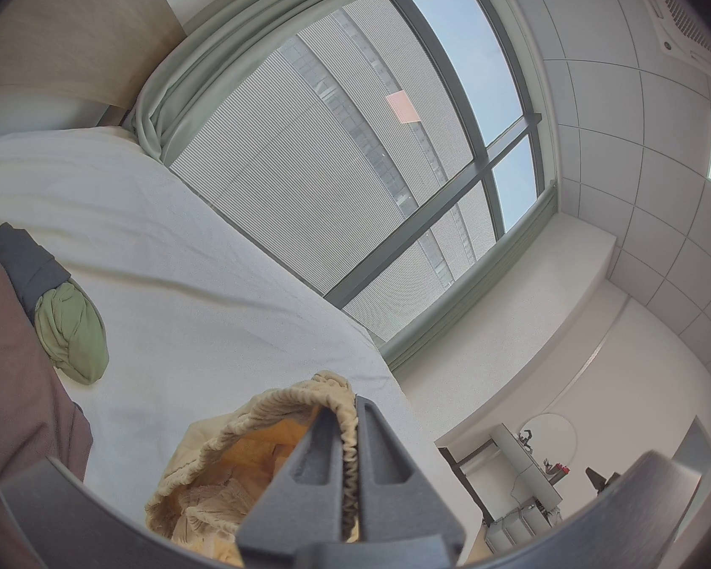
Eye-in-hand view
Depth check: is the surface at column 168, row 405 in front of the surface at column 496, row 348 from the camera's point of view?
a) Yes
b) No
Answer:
a
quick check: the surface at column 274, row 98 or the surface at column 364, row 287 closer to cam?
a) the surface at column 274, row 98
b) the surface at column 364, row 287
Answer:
a
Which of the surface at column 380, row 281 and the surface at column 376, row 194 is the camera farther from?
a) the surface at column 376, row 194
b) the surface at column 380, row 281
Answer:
b
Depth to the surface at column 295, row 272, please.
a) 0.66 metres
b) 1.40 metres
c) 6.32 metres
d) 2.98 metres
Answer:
b
